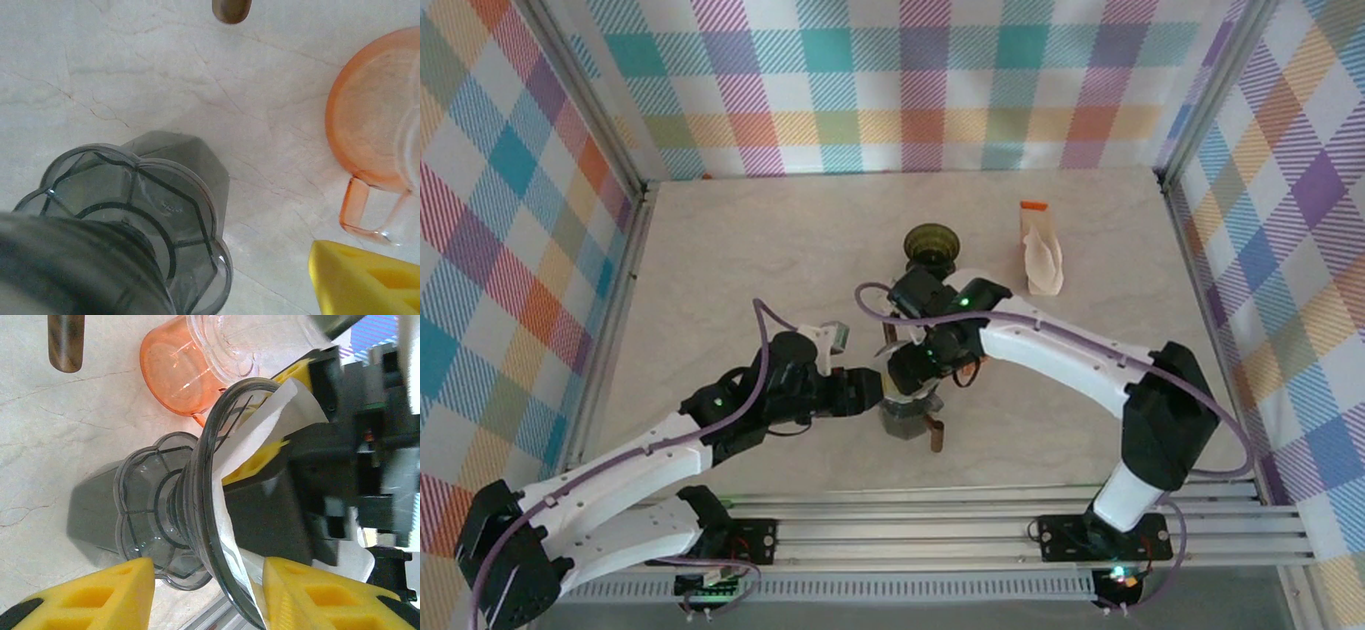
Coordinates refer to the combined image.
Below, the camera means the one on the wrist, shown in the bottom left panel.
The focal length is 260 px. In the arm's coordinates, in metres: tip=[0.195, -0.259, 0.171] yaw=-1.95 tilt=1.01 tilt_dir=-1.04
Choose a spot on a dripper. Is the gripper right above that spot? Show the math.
Dripper: at (147, 512)
Spot straight below the gripper: (208, 571)
Gap right in the image ≈ 0.007 m, ignoring height (the point only appears left of the landing spot because of the viewpoint)
Gap up in the image ≈ 0.028 m
Image right, in the arm's axes = (cos(yaw), sin(yaw)) = (cos(-1.95), sin(-1.95)) = (-0.370, -0.929)
Image up, in the arm's axes = (-sin(yaw), cos(yaw)) = (0.929, -0.370)
Move = gap right × image right + gap up × image up = 0.007 × (-0.370, -0.929) + 0.028 × (0.929, -0.370) = (0.023, -0.017) m
New position = tip + move = (0.195, -0.259) + (0.023, -0.017) = (0.218, -0.276) m
Distance to move = √(0.023² + (-0.017)²) = 0.029 m
Lined up (within 0.02 m)? 0.029 ≥ 0.02, so no
